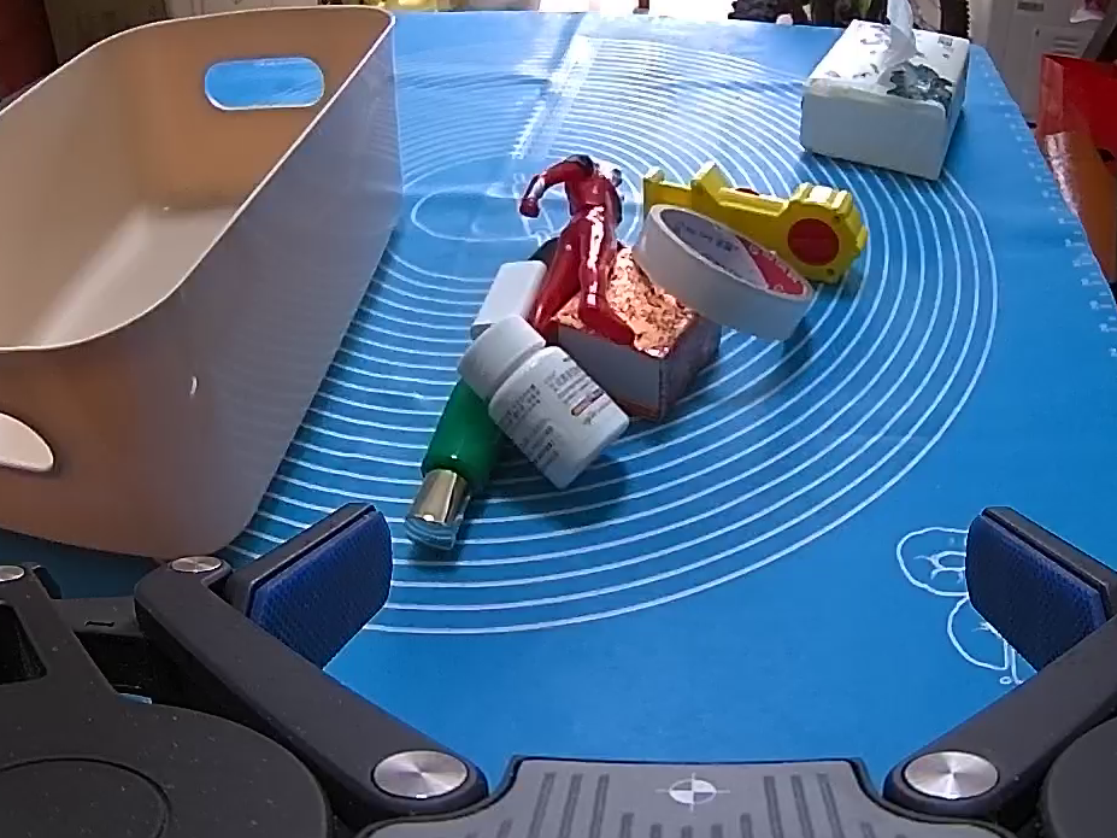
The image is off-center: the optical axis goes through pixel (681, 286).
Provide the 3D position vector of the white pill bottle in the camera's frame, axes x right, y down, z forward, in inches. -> -1.9, 1.4, 12.2
